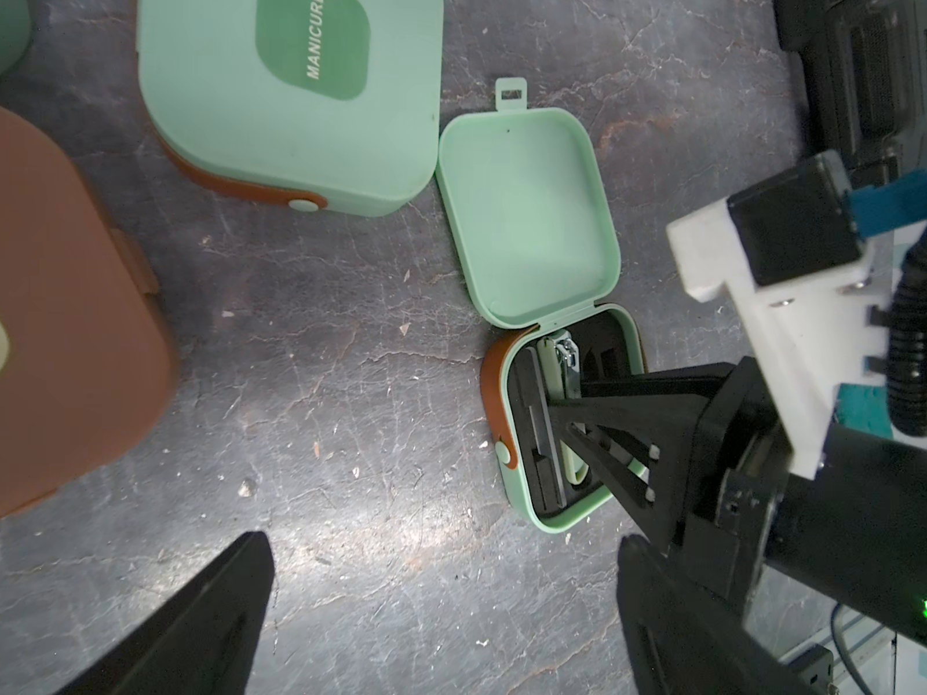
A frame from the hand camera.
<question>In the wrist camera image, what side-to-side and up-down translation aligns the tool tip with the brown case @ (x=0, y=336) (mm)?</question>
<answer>122 to the left, then 40 up</answer>
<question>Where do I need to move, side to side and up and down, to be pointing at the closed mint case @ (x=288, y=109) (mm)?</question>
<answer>55 to the left, then 94 up</answer>
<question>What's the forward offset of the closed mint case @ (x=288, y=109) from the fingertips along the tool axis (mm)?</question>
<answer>99</answer>
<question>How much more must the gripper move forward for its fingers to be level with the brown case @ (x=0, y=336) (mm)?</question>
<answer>34</answer>
